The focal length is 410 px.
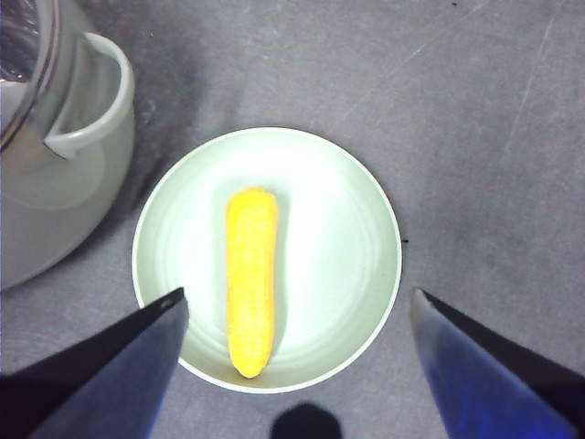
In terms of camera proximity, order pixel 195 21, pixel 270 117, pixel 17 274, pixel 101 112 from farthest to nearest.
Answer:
pixel 195 21, pixel 270 117, pixel 17 274, pixel 101 112

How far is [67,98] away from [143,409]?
0.638ft

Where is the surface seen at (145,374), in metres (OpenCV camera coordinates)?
(-0.037, 0.038, 0.101)

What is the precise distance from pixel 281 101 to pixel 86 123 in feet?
0.584

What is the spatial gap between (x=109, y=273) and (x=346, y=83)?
0.262m

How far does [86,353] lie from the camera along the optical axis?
0.087 m

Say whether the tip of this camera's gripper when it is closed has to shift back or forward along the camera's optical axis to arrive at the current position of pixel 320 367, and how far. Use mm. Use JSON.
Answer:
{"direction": "forward", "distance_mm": 162}

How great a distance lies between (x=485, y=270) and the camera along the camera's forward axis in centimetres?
33.7

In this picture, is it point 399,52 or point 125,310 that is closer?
point 125,310

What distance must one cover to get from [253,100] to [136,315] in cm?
29.8

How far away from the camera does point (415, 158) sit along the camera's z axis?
14.26 inches

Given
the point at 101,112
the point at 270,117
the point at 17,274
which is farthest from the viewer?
the point at 270,117

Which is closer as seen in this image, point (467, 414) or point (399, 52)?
point (467, 414)

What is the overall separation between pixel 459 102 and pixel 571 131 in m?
0.104

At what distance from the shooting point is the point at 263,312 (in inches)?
11.31

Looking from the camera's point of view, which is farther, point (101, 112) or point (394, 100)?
point (394, 100)

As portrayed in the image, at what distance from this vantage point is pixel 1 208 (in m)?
0.224

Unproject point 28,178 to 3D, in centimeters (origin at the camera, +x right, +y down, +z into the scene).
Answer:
(-14.9, -2.2, 22.8)

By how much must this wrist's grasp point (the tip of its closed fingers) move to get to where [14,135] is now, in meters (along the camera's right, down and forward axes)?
(-0.145, -0.068, 0.076)

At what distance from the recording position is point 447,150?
1.198ft

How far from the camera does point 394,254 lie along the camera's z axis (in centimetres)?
31.6

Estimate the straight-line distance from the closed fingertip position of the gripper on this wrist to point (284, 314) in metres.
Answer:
0.192

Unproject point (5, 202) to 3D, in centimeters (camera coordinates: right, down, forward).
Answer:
(-15.9, -0.9, 22.4)

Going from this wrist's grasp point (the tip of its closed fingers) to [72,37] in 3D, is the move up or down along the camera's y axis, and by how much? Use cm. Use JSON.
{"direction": "up", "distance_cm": 12.9}

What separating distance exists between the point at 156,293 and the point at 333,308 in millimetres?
135

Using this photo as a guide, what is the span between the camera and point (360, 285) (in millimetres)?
325

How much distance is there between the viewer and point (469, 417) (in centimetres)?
9.7
